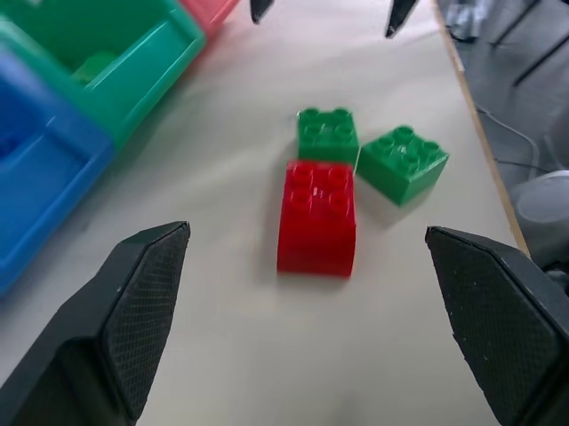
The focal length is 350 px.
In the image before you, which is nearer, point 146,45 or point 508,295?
point 508,295

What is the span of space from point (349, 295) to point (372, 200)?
0.196 feet

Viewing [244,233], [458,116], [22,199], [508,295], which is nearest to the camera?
[508,295]

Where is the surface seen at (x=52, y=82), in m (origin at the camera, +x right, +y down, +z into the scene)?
(-0.101, -0.058, 0.152)

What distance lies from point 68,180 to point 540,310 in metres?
0.16

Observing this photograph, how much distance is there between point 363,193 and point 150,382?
143 mm

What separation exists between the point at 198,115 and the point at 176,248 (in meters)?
0.17

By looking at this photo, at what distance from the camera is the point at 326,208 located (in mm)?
155

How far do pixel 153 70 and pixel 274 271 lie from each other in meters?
0.14

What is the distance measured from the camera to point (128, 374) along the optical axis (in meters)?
0.06

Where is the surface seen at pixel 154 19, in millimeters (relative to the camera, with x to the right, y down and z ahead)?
(-87, -131, 233)

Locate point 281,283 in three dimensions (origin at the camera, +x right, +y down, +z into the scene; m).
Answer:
(-0.001, 0.030, 0.152)

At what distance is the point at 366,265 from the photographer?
0.16m

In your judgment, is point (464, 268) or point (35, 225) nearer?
point (464, 268)

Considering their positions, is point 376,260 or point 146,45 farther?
point 146,45

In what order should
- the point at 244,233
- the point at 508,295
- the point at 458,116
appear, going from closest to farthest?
the point at 508,295 → the point at 244,233 → the point at 458,116

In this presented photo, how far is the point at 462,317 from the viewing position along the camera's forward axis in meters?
0.08

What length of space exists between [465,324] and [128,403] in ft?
0.24

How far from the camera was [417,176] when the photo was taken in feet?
0.57

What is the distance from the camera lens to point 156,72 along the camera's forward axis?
0.675 feet

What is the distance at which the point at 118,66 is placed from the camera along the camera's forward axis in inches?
7.29

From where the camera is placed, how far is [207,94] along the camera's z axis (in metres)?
0.25

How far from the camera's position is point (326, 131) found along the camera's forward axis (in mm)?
200
